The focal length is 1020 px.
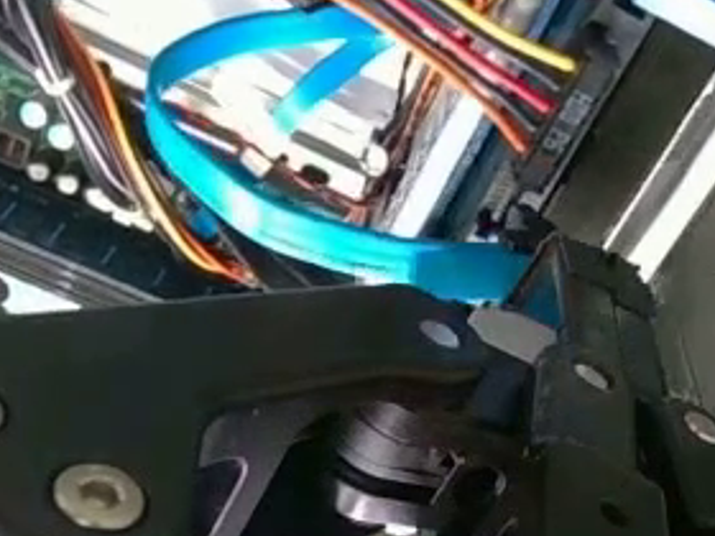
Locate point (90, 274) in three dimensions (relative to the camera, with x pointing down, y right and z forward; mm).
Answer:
(3, -79, 321)

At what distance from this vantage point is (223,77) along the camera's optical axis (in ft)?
1.074

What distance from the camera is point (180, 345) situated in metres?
0.093

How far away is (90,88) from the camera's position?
10.37 inches

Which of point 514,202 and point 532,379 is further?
point 514,202

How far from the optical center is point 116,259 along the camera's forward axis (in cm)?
32.4

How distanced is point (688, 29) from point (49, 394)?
10.8cm

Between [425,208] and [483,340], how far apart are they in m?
0.065

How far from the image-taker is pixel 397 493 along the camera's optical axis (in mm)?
107

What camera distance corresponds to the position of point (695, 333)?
288 mm

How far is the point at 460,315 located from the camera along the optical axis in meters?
0.119

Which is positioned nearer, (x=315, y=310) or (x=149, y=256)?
(x=315, y=310)

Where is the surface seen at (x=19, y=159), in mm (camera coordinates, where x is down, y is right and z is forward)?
(-32, -101, 329)

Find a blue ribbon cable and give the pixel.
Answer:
(323, 77)

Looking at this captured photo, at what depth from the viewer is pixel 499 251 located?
174mm

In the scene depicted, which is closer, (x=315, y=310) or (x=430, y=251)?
(x=315, y=310)

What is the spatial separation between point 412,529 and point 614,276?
0.057 m

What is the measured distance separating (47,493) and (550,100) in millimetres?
111
